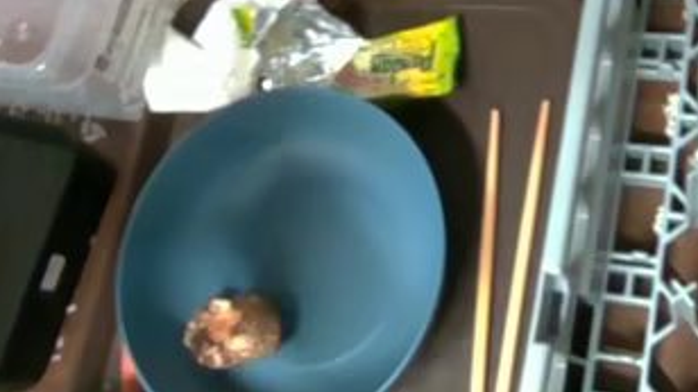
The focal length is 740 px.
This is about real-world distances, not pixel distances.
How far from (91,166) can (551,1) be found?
32.1cm

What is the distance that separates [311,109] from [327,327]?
0.421 ft

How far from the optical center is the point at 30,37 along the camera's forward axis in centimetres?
62.9

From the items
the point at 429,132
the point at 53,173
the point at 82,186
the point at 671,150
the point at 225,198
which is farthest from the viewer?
the point at 53,173

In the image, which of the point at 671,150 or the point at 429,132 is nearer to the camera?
the point at 671,150

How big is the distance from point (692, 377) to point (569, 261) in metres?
0.099

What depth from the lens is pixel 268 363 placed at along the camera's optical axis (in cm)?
45.2

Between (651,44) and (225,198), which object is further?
(225,198)

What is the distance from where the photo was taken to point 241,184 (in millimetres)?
484

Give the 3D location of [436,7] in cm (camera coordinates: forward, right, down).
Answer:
(47.4, 5.7, -12.1)

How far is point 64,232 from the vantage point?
519 millimetres

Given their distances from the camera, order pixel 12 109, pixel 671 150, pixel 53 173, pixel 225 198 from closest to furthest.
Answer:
pixel 671 150
pixel 225 198
pixel 53 173
pixel 12 109

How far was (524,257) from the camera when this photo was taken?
0.397m

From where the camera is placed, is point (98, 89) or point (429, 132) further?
point (98, 89)

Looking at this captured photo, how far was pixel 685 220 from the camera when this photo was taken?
0.355 metres

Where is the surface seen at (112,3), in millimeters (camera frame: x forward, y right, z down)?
(498, -143, -120)

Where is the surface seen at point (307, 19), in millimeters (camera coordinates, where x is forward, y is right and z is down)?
(472, -23, -109)

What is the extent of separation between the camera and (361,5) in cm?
49.9

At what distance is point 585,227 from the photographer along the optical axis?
0.330 metres

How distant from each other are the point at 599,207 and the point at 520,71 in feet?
0.413

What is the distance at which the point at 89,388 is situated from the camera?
0.505 metres

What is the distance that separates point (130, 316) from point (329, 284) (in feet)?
0.376

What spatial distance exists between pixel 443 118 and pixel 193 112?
0.177m
